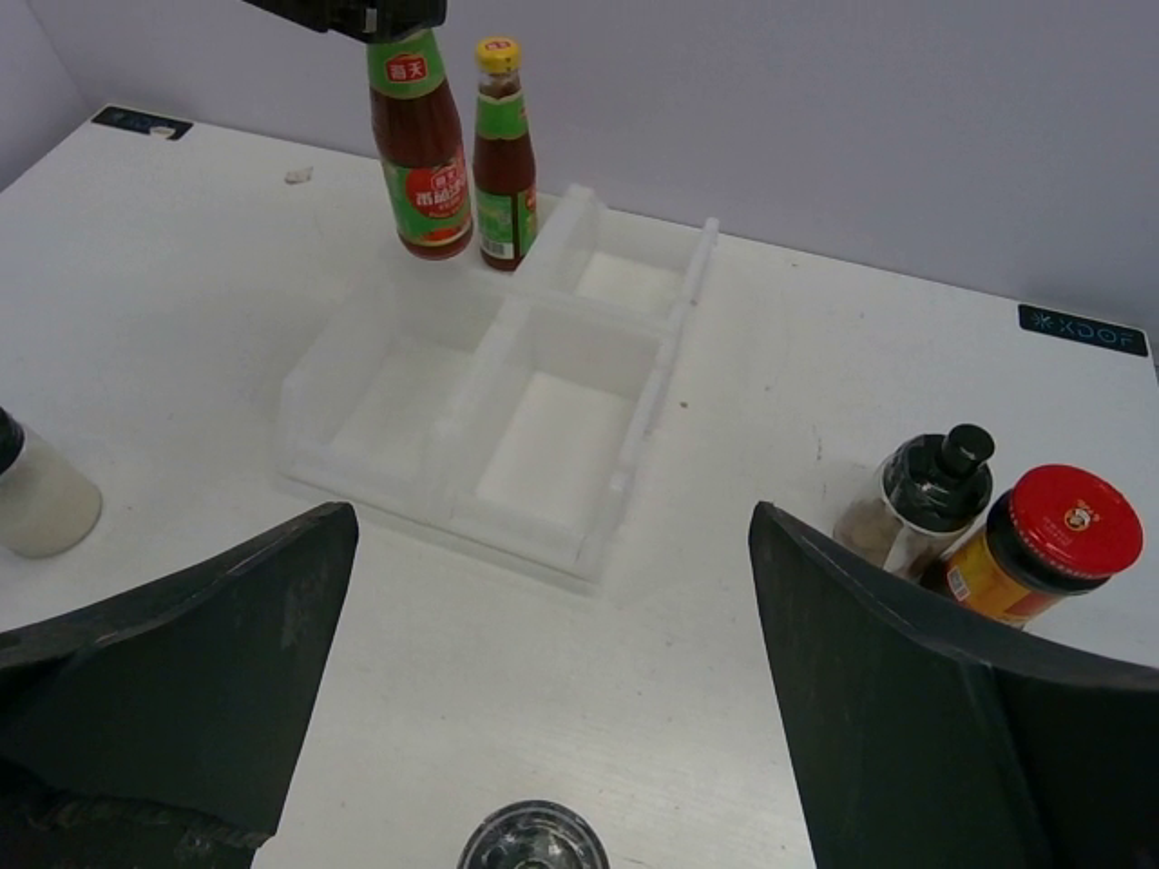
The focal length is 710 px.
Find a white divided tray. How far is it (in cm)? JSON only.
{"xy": [477, 402], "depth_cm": 47.5}
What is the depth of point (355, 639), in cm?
46.2
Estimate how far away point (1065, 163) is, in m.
0.55
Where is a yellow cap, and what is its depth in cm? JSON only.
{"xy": [497, 55], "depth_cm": 50.4}
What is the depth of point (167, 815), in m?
0.08
